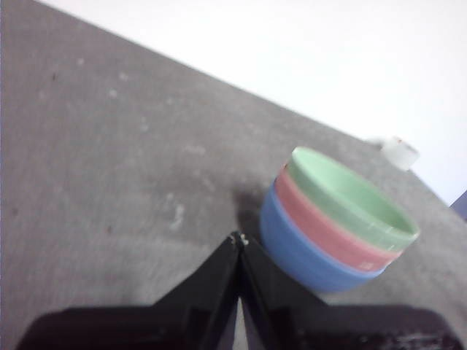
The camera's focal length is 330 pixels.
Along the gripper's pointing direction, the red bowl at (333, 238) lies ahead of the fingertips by 13 cm.
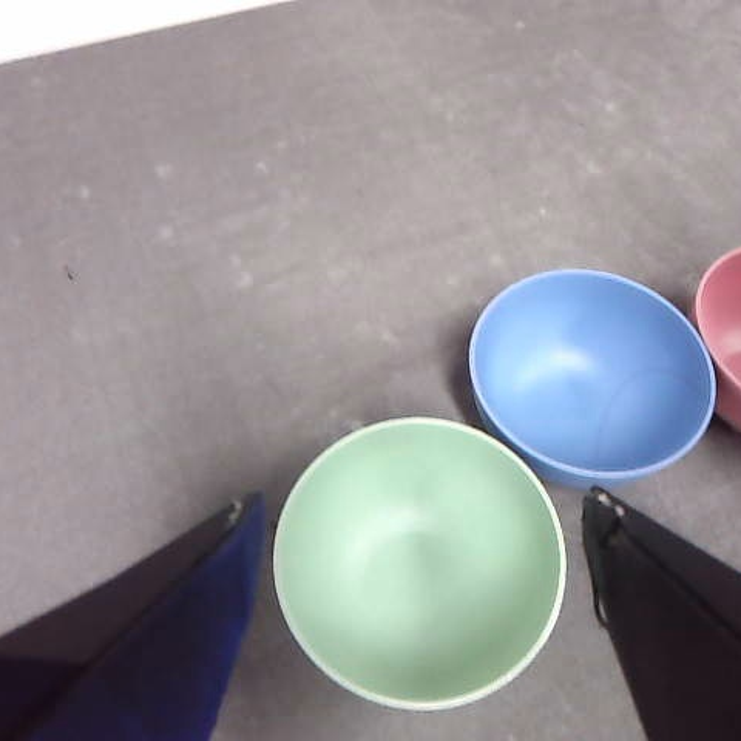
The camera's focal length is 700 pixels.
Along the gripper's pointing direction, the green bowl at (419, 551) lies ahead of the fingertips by 25 cm.
